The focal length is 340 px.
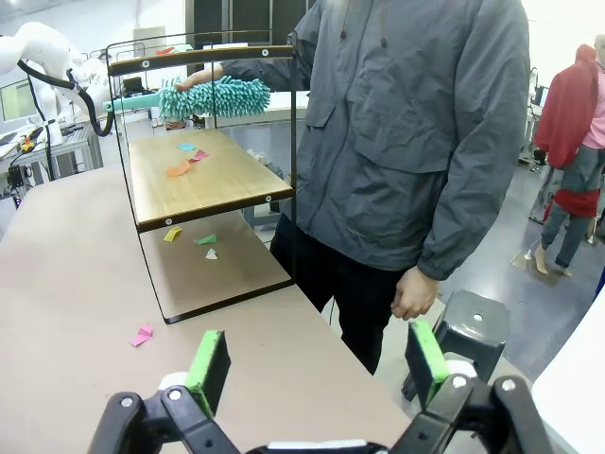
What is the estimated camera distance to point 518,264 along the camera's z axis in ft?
6.324

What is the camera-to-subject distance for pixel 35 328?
15.92 inches

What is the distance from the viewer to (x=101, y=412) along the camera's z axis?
31.1cm

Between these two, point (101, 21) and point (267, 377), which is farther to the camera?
point (101, 21)

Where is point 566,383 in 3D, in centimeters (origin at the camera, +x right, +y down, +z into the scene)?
(36.0, 20.3, 33.3)

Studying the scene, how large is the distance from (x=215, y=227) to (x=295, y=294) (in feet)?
0.860

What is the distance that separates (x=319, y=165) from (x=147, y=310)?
1.312ft

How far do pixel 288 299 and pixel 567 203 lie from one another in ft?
6.326

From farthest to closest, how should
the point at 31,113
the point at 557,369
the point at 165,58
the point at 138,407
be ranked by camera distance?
the point at 31,113 > the point at 557,369 > the point at 165,58 > the point at 138,407

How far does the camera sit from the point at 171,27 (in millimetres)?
5933

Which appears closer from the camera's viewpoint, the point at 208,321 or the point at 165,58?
the point at 165,58

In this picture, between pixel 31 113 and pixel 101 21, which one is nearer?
pixel 31 113

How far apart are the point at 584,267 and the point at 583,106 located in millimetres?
1187

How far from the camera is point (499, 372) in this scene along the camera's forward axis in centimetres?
121.9

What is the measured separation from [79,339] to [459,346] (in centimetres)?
106.2

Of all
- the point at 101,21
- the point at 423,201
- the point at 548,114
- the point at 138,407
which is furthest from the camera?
the point at 101,21

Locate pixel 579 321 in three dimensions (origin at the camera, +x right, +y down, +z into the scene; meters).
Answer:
(1.570, 0.488, 1.431)

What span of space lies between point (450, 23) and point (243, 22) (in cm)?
808.0

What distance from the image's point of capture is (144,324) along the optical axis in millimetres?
441

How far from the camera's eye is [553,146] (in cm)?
156.9

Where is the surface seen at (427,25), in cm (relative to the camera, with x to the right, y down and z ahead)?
(17.8, -29.9, 40.0)

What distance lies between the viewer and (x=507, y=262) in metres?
1.955

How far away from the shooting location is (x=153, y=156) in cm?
56.5
